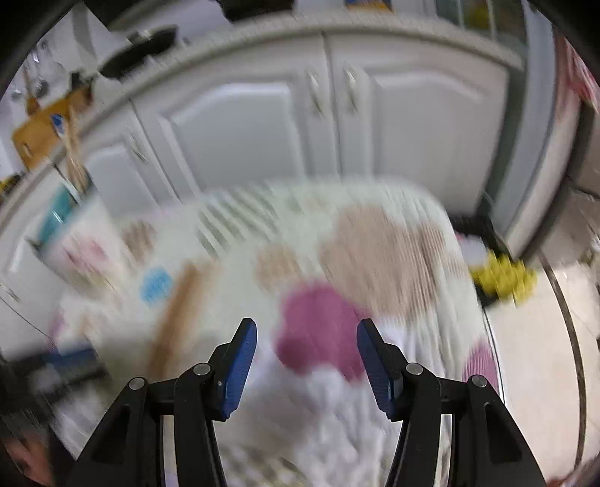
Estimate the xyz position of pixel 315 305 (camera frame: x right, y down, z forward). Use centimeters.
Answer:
(1.1, 3.1, 18.2)

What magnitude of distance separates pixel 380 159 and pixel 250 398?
0.54 metres

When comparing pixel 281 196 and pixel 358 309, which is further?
pixel 281 196

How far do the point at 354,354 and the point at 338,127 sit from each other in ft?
1.49

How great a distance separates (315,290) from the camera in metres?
0.19

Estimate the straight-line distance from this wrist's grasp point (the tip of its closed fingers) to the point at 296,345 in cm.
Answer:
4.3

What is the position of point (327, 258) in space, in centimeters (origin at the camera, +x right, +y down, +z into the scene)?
(2.3, -0.7, 20.8)

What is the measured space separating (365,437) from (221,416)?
0.349 ft

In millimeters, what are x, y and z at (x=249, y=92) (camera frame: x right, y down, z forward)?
(-106, -349, 359)

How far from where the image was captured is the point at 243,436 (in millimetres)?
126

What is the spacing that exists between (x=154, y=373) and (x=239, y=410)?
8.7 centimetres

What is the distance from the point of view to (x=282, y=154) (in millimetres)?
484

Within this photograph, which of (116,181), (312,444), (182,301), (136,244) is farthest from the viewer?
(116,181)

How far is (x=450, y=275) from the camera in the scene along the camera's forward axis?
0.17 meters

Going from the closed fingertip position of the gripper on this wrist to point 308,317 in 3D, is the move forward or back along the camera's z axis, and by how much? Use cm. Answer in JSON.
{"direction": "forward", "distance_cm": 4.8}

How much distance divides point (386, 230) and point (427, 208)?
6.5cm

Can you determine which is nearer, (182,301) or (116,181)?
(182,301)

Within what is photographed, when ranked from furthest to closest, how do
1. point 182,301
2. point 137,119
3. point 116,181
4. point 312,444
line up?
point 116,181 > point 137,119 > point 182,301 > point 312,444

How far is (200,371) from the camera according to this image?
0.07m

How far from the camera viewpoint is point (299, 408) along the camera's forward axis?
13.6 centimetres

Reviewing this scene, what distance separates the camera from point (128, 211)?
1.949 ft

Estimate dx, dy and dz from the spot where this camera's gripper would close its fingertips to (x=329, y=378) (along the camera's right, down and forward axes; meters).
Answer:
(0.018, 0.041, 0.016)

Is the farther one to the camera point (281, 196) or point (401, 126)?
point (401, 126)

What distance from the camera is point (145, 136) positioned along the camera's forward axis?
0.41 metres

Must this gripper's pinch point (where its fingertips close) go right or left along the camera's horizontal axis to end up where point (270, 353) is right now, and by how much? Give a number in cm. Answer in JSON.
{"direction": "left", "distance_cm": 2.5}

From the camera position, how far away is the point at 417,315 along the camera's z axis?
0.524 ft

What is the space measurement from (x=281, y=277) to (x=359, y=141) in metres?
0.41
